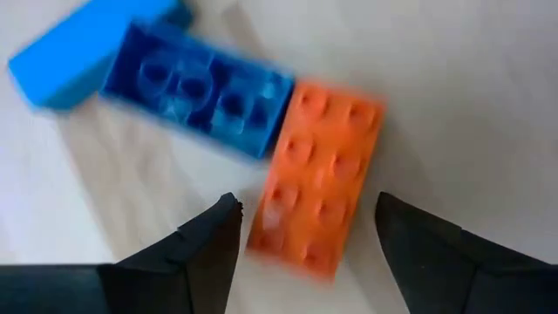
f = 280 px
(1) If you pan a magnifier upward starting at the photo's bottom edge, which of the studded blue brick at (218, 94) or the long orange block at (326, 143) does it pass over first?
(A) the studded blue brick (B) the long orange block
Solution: (B) the long orange block
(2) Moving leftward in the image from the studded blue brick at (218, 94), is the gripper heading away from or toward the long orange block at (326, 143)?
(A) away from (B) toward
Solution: (A) away from
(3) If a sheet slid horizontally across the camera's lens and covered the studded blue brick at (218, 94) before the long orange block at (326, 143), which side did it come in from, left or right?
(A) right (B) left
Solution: (B) left
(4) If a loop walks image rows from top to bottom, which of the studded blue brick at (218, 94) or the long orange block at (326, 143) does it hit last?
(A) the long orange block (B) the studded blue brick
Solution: (A) the long orange block
